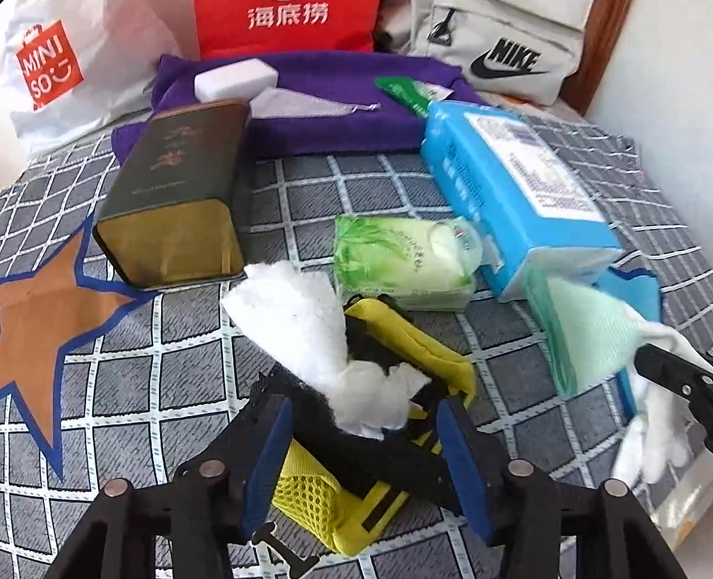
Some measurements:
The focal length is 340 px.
Does the spot at x=495, y=468 or the bed at pixel x=123, y=403 sit farther from the camera? Return JSON. Answer: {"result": "bed at pixel x=123, y=403"}
How far is the bed at pixel x=123, y=403 away from the spot at x=448, y=375, in cm? A rough figure will do. Return JSON. Answer: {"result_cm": 16}
checking depth order, the spot at x=260, y=246 or the spot at x=640, y=228 nearer the camera? Return JSON. Answer: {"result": "spot at x=260, y=246"}
Find the real distance, not the image one, between the spot at x=495, y=468 and the spot at x=260, y=246. Measure in cm. A rough figure will do. Return JSON. Answer: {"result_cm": 18}
